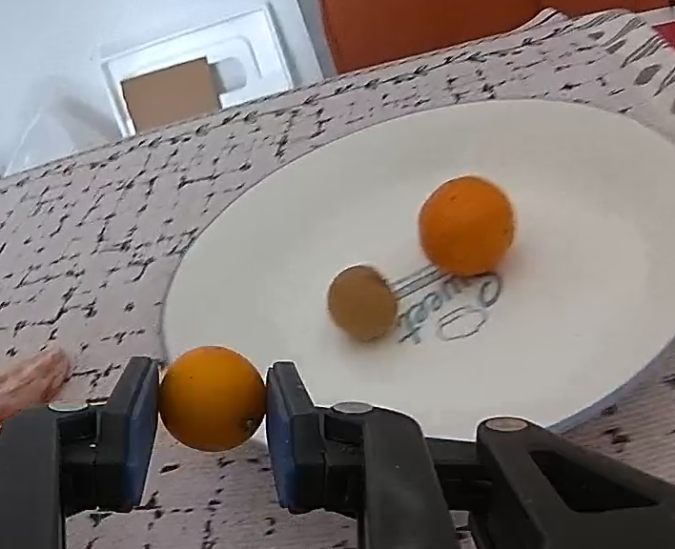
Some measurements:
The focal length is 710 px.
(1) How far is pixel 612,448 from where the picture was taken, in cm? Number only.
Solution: 20.2
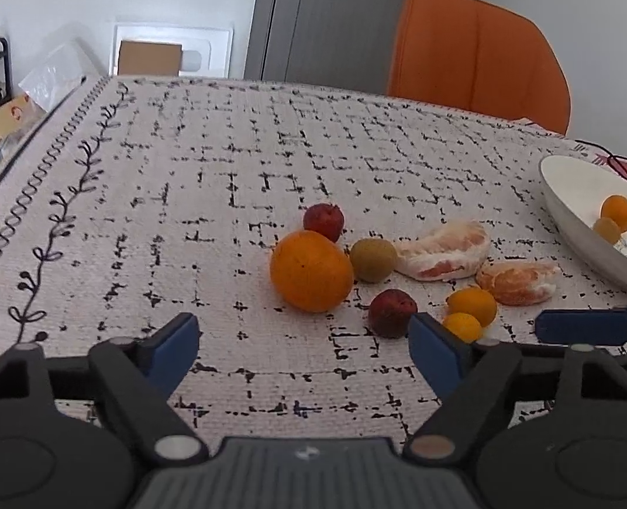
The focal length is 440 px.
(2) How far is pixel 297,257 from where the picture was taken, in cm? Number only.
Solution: 20.6
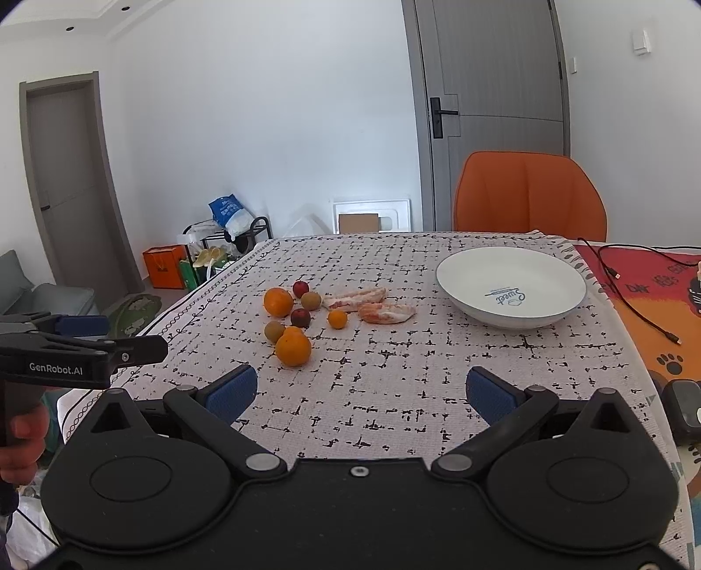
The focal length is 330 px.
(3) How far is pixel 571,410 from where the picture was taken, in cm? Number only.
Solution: 7.4
